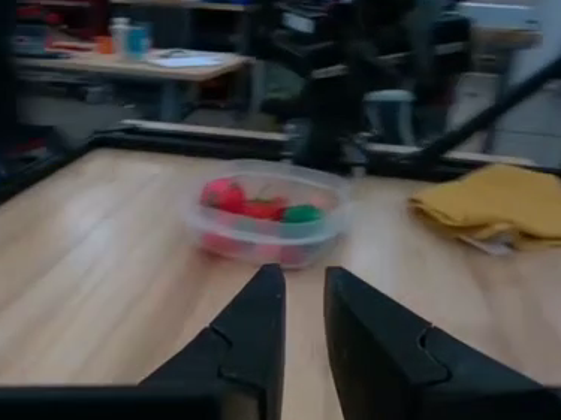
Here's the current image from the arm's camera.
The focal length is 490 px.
Measured from the camera, is the surface at (193, 205) farther than the surface at (540, 322)? Return a boolean.
Answer:
True
Depth of the surface at (250, 274) from the viewer in inches? Leave out the unit.
Answer:
17.7
Tell me the distance between the camera and the surface at (422, 36). Give it in inches. Leave out the unit.
Answer:
20.7
Is the surface at (174, 368) nearer the camera than the surface at (497, 27), or is it the reverse?
Answer:
surface at (174, 368)
does the surface at (310, 332) sit further than 8 inches away from the lens
Return a boolean.
Answer:
True
Tell me how far it is between the surface at (250, 274) and the surface at (174, 368). Give it in inches. Leave out the unit.
Answer:
15.3
